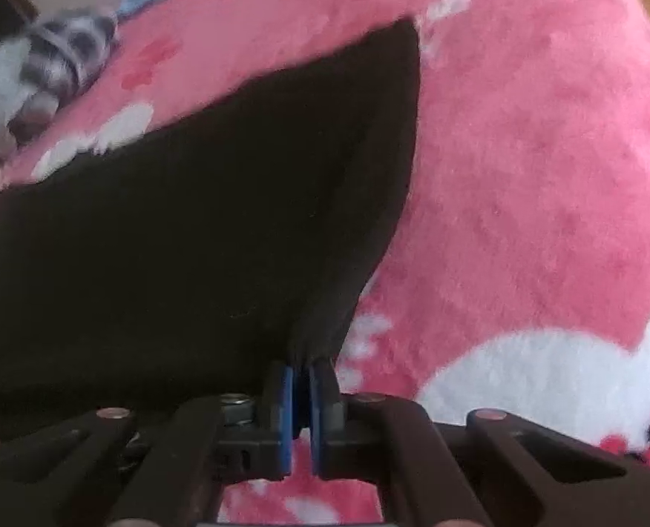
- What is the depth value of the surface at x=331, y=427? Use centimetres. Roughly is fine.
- 10 centimetres
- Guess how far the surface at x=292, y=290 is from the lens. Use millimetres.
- 254 millimetres
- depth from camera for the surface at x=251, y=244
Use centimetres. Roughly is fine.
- 29 centimetres
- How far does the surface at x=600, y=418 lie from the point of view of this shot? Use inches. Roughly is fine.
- 6 inches
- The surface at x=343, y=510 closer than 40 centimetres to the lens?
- Yes
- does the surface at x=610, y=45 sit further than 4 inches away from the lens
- Yes
